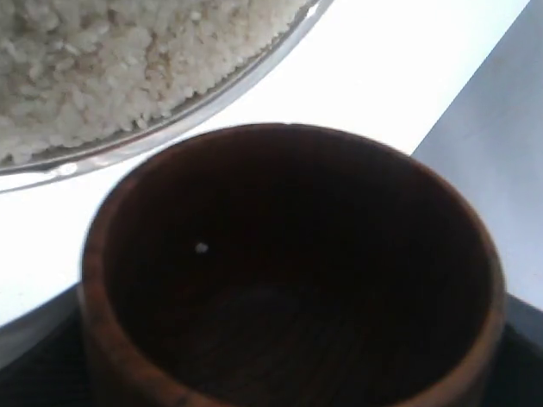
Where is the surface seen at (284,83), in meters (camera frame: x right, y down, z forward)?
(0.007, -0.063, 0.221)

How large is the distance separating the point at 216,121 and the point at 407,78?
0.18 metres

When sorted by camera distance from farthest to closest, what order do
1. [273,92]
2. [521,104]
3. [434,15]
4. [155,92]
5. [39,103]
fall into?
1. [521,104]
2. [434,15]
3. [273,92]
4. [155,92]
5. [39,103]

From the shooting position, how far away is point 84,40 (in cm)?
9.7

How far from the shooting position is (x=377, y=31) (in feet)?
0.81

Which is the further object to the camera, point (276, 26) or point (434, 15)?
point (434, 15)

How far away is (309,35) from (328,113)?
68 millimetres

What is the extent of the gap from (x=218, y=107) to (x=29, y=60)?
0.06 m

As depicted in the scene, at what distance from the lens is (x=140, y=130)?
0.13 m

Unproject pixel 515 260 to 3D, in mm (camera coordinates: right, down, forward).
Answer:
(333, 78, 588)

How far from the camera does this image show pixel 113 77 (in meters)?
0.11

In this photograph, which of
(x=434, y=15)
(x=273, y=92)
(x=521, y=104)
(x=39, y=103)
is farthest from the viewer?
(x=521, y=104)

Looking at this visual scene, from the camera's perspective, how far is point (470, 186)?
607 millimetres

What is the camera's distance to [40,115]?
104mm

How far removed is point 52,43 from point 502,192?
0.61 meters

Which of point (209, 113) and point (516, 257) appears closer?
point (209, 113)

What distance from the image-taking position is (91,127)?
0.12m

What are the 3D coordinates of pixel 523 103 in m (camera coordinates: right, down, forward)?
(0.328, -0.131, 0.553)

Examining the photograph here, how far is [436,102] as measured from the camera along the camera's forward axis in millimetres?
383

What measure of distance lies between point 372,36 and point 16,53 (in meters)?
0.21

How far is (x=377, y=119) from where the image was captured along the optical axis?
0.32 m

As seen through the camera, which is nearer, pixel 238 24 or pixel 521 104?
pixel 238 24

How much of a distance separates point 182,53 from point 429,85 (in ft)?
0.93
